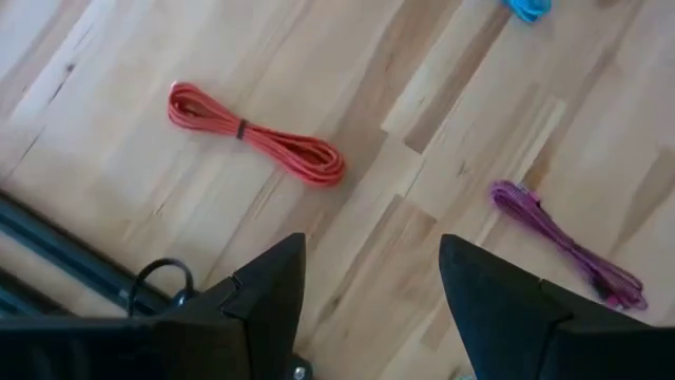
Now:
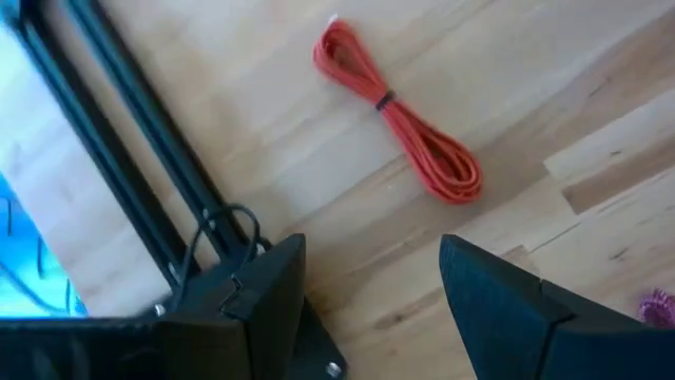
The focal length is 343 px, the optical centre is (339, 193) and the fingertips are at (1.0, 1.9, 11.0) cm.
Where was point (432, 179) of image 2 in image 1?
[305, 173]
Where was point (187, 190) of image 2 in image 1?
[95, 281]
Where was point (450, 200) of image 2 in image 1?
[326, 182]
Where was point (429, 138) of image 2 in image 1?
[290, 143]
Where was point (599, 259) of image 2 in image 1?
[451, 178]
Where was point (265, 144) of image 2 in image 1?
[157, 208]
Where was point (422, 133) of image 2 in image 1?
[283, 142]
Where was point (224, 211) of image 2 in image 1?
[137, 283]
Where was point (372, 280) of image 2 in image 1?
[306, 276]
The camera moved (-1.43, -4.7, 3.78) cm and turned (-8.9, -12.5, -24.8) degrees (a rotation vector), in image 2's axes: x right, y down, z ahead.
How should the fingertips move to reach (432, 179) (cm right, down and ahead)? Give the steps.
In image 1: (305, 173)
Lens distortion: small
With the camera's turn undone = (305, 173) rotated by (8.9, 12.5, 24.8) degrees = (402, 123)
Disparity in y = 123 - 179 = -56 px
Pixels from centre = 123 - 193 = -70 px
Depth = (focal length × move down - pixels from centre × move ahead) / disparity = (343 × (-4.7) - (-70) × 3.78) / (-56) = (-1612.1 - (-264.6)) / (-56) = -1347.5 / (-56) = 24.1 cm
Right of the camera = (x - centre x) × depth / focal length = (432 - 339) × 24.1 / 343 = 6.5 cm
Down from the camera = (y - centre y) × depth / focal length = (179 - 193) × 24.1 / 343 = -1.0 cm
Offset = (right, down, depth) - fingertips = (6.5, -1.0, 24.1) - (1.0, 1.9, 11.0) = (5.5, -2.9, 13.1) cm
Between the fingers? no
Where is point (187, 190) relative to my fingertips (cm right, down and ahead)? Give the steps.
In image 1: (95, 281)
Lens distortion: small
With the camera's turn undone = (95, 281) rotated by (8.9, 12.5, 24.8) degrees = (192, 139)
Disparity in y = 139 - 190 = -51 px
Pixels from centre = 139 - 193 = -54 px
Depth = (focal length × move down - pixels from centre × move ahead) / disparity = (343 × (-4.7) - (-54) × 3.78) / (-51) = (-1612.1 - (-204.12)) / (-51) = -1407.98 / (-51) = 27.6 cm
Right of the camera ≈ -12.4 cm
Down from the camera ≈ -0.2 cm
Offset = (right, down, depth) - fingertips = (-12.4, -0.2, 27.6) - (1.0, 1.9, 11.0) = (-13.4, -2.1, 16.6) cm
Between the fingers? no
